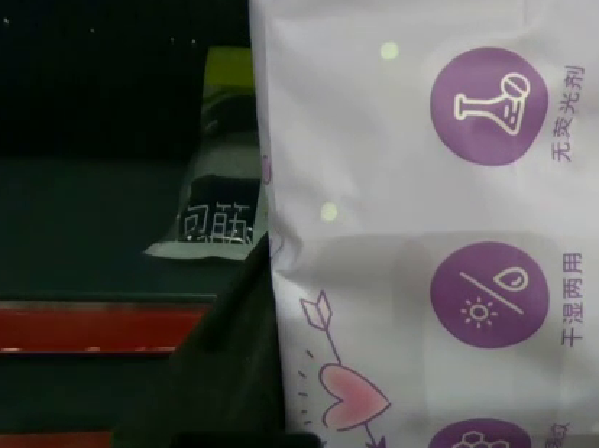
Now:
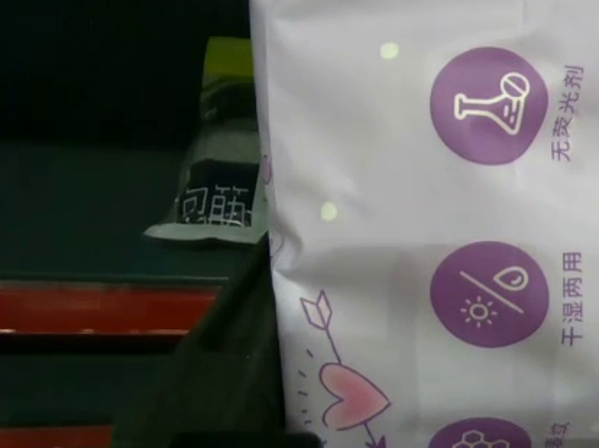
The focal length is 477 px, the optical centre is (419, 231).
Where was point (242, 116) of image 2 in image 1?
[244, 130]
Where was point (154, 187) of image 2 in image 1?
[155, 202]
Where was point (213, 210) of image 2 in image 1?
[214, 228]
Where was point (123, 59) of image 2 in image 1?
[124, 71]
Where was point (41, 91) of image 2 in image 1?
[42, 105]
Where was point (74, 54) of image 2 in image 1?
[75, 66]
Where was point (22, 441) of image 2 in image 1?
[31, 446]
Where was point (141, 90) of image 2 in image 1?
[141, 102]
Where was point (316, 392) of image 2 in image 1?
moved
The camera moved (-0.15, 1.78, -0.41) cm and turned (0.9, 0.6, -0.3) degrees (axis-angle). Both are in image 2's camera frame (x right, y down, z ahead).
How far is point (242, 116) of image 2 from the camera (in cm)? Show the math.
Same point in image 1: (244, 130)
Lens distortion: small
Corrected for the turn = (244, 130) rotated by (-0.9, -0.6, 0.3) degrees = (239, 136)
Parallax in y = 136 − 116 = 20 px
Pixels from centre = 136 − 231 = -95 px
Depth = (focal length × move down − pixels from centre × move ahead) / parallax = (477 × 1.78 − (-95) × (-0.41)) / 20 = (849.06 − 38.95) / 20 = 810.11 / 20 = 40.5 cm
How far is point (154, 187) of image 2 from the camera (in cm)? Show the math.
Same point in image 1: (155, 202)
Lens distortion: small
Corrected for the turn = (155, 202) rotated by (-0.9, -0.6, 0.3) degrees = (149, 208)
Parallax in y = 208 − 187 = 21 px
Pixels from centre = 208 − 231 = -23 px
Depth = (focal length × move down − pixels from centre × move ahead) / parallax = (477 × 1.78 − (-23) × (-0.41)) / 21 = (849.06 − 9.43) / 21 = 839.63 / 21 = 40.0 cm
